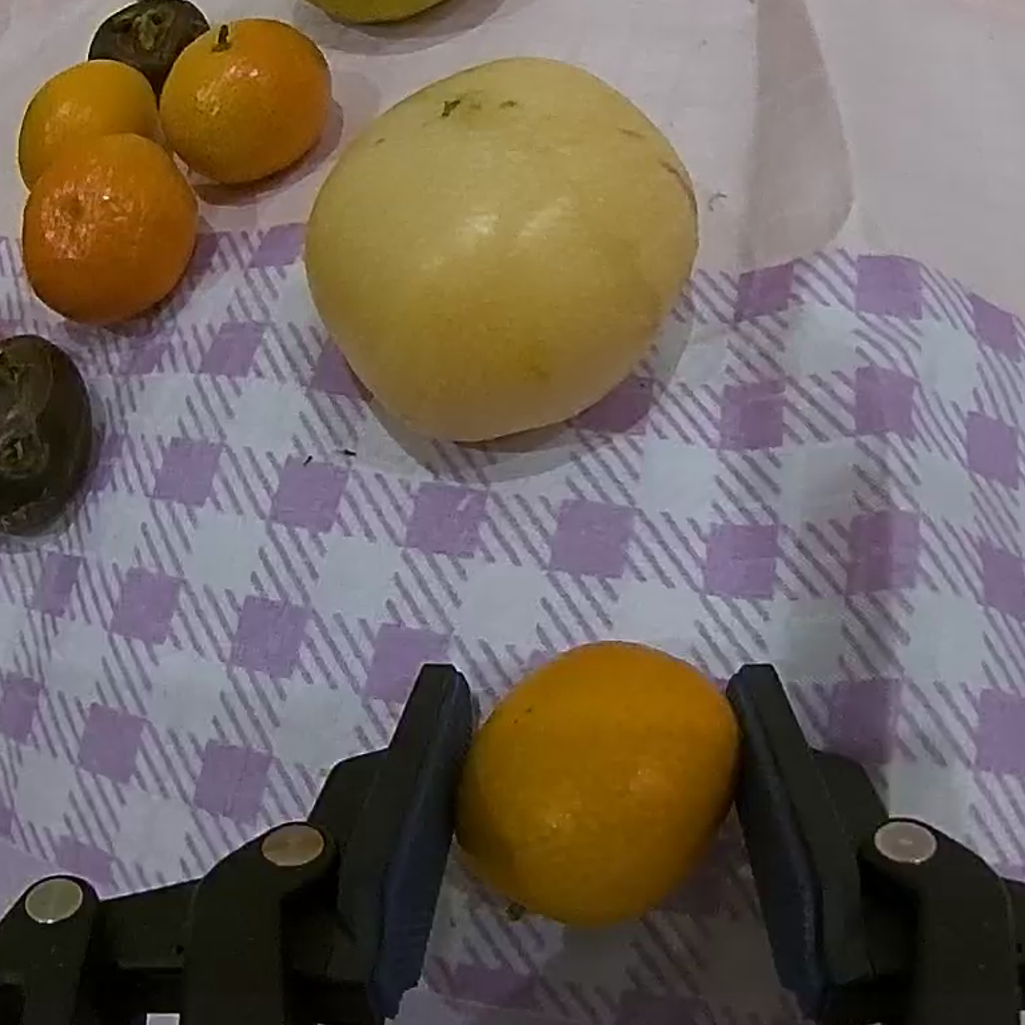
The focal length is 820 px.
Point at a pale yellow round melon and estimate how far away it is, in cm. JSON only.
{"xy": [501, 244], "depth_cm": 11.0}
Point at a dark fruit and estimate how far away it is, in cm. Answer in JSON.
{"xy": [3, 449], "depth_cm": 12.6}
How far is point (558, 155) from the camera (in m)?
0.112
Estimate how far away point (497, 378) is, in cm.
11.8
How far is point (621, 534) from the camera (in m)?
0.138
